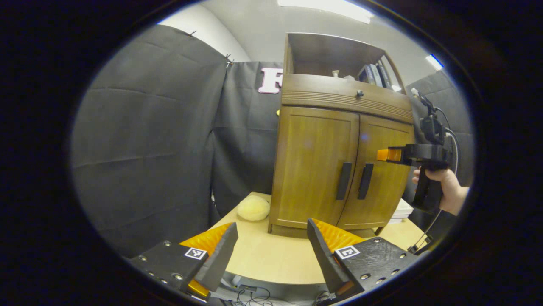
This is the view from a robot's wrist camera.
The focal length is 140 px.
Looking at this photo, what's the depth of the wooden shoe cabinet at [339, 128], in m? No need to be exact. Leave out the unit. 0.43
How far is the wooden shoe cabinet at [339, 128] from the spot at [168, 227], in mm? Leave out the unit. 1158
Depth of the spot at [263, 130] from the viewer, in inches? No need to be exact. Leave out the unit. 41
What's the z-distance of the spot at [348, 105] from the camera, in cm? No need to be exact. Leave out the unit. 41
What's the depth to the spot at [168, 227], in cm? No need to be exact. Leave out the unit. 59
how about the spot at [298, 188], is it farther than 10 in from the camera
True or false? true
